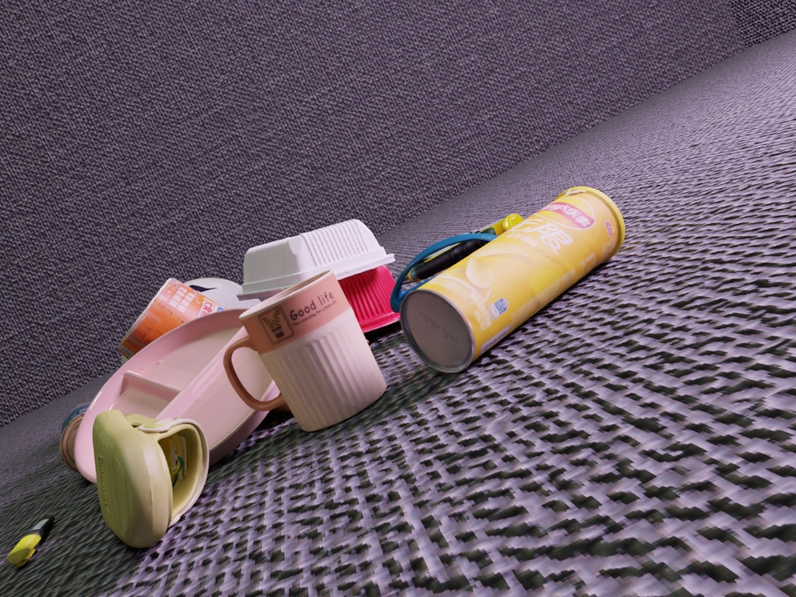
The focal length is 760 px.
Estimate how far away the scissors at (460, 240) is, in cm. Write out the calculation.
Edge pixels: (414, 256), (507, 225)
True size parallel to the image plane ≈ 16.3 cm
Size in pixels = √((507 - 414)² + (256 - 225)²) = 98 px
Depth = focal length · true size / size in pixels = 760 · 16.3 / 98 = 126.4 cm
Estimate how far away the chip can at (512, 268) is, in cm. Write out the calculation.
Edge pixels: (412, 348), (615, 203)
True size parallel to the image plane ≈ 20.0 cm
Size in pixels = √((615 - 412)² + (348 - 203)²) = 249 px
Depth = focal length · true size / size in pixels = 760 · 20.0 / 249 = 61.0 cm
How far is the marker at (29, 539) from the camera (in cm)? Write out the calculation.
Edge pixels: (51, 516), (13, 564)
True size parallel to the image plane ≈ 5.6 cm
Size in pixels = √((51 - 13)² + (564 - 516)²) = 61 px
Depth = focal length · true size / size in pixels = 760 · 5.6 / 61 = 69.8 cm
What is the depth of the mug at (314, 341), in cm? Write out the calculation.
Edge pixels: (269, 298), (329, 427)
True size parallel to the image plane ≈ 11.5 cm
Size in pixels = √((329 - 269)² + (427 - 298)²) = 142 px
Depth = focal length · true size / size in pixels = 760 · 11.5 / 142 = 61.5 cm
